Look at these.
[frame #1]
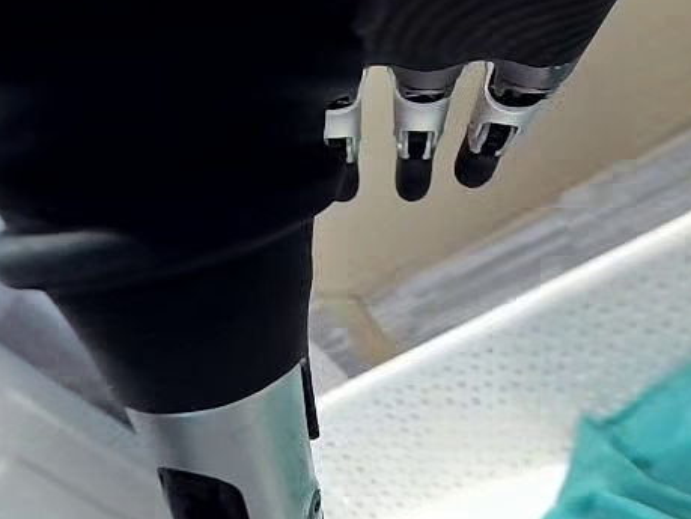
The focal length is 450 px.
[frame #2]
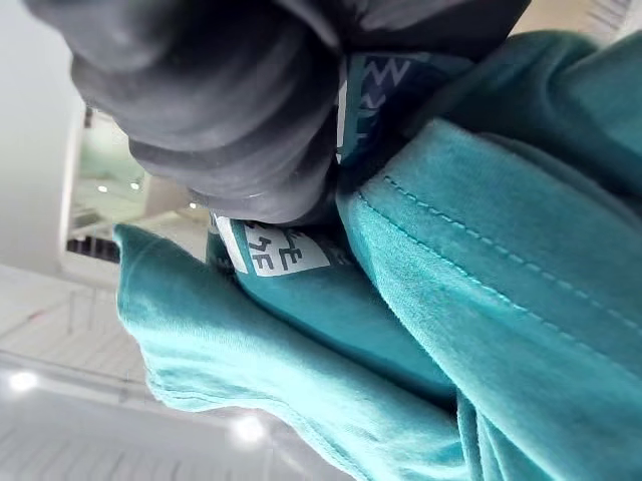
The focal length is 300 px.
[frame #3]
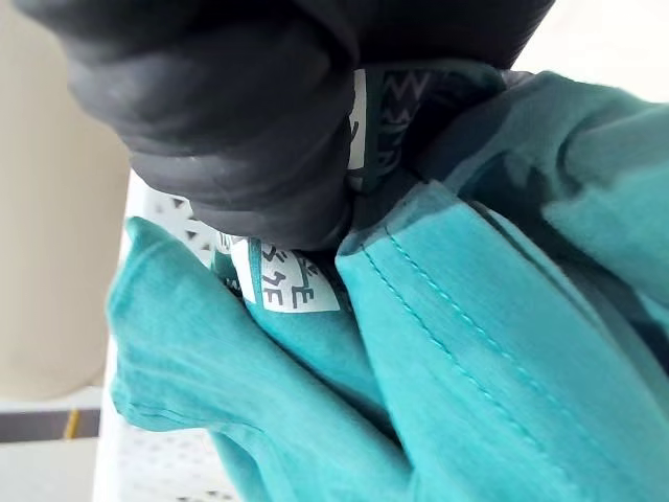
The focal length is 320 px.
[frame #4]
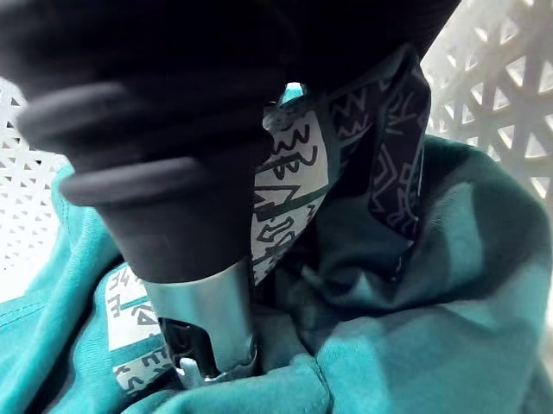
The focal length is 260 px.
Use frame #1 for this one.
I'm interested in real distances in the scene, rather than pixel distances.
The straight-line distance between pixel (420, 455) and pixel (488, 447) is 0.04 m.
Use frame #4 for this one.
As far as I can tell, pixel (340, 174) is 0.08 m from the camera.
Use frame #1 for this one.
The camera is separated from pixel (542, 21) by 0.07 m.
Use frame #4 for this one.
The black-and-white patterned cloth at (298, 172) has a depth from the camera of 0.07 m.
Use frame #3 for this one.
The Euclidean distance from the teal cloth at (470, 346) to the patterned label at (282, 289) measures 0.04 m.
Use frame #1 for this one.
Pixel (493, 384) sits 0.26 m from the camera.
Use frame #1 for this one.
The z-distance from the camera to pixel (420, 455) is 0.29 m.
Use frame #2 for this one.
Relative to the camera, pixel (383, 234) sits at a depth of 0.07 m.
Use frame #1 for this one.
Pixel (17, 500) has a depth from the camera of 0.36 m.
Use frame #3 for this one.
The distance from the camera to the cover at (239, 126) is 0.05 m.
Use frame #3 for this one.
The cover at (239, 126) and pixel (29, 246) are 0.30 m apart.
